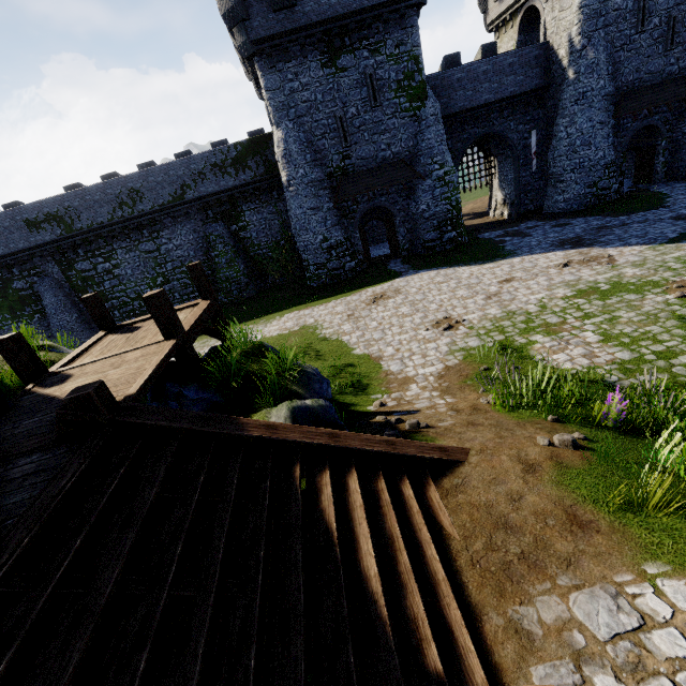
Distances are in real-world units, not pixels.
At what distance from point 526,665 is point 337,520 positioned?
217cm

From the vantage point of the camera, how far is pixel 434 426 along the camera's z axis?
6980 mm

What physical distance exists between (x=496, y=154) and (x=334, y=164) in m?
15.5

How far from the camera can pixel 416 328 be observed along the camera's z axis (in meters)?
13.7

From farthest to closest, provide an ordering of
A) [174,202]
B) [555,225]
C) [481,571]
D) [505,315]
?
[174,202], [555,225], [505,315], [481,571]

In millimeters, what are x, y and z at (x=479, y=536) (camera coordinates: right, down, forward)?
(1626, 2303, 4082)

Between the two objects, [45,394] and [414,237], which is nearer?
[45,394]

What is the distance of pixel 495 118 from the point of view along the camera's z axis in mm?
25562

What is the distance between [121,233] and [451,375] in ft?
85.6

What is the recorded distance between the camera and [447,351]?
1160cm

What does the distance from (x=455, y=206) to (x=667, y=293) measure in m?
15.2

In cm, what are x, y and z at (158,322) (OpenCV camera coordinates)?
(-371, -42, 688)

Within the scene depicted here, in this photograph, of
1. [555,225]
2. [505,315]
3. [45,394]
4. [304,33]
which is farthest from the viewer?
[555,225]

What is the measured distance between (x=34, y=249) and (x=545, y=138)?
38.9m

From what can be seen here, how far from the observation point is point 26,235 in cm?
2408

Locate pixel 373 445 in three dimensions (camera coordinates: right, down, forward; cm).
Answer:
(45, 152, 509)

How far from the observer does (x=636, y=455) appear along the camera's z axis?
549 cm

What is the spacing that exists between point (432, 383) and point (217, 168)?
22.4 m

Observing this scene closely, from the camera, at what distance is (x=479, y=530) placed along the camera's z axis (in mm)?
4160

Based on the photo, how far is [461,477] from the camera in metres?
4.98

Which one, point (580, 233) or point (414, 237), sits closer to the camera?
point (580, 233)

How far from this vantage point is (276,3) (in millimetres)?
18297
